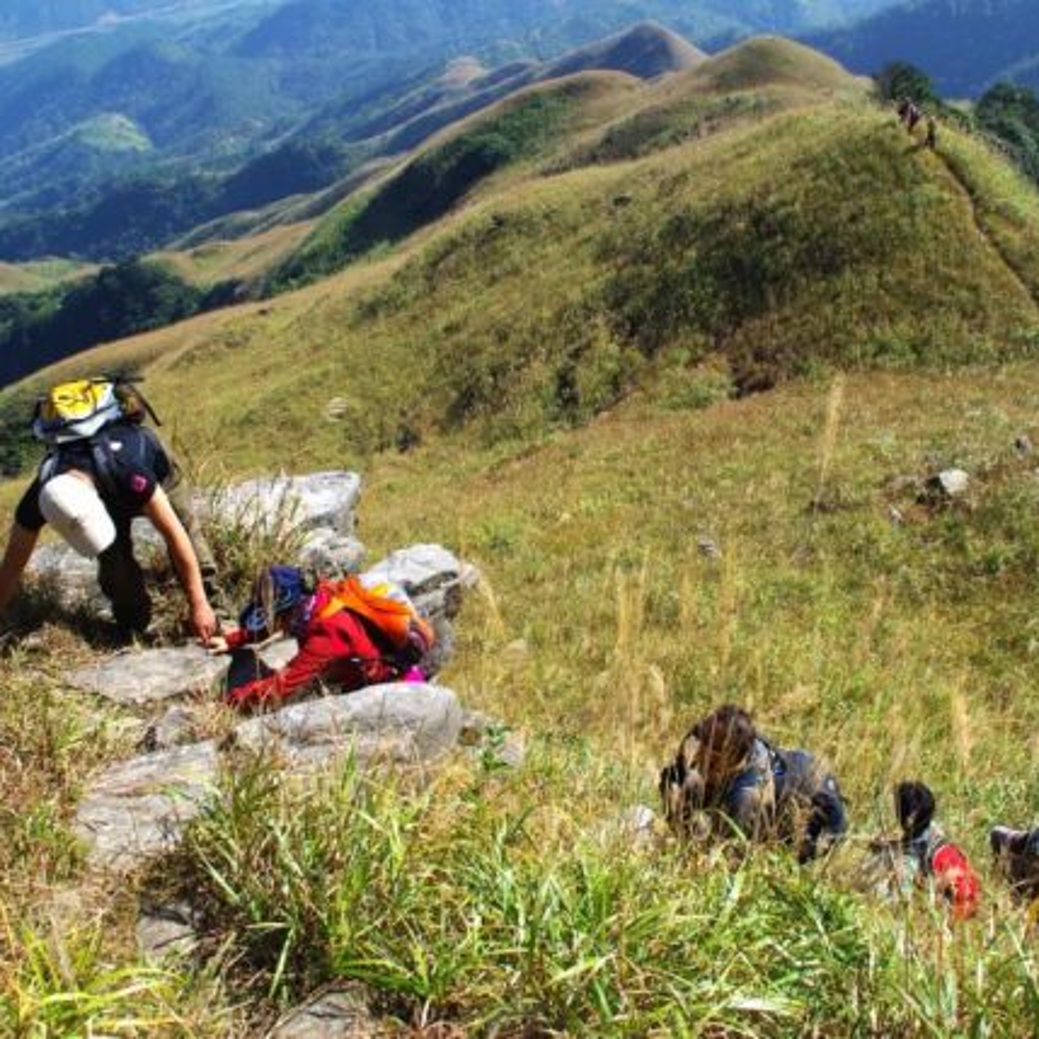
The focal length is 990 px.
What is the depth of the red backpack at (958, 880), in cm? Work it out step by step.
Endpoints: (936, 847), (975, 912)
True size ≈ 28.2 cm
Size in pixels = √((975 - 936)² + (912 - 847)²) = 76 px
Distance = focal length · true size / size in pixels = 990 · 28.2 / 76 = 367.3 cm
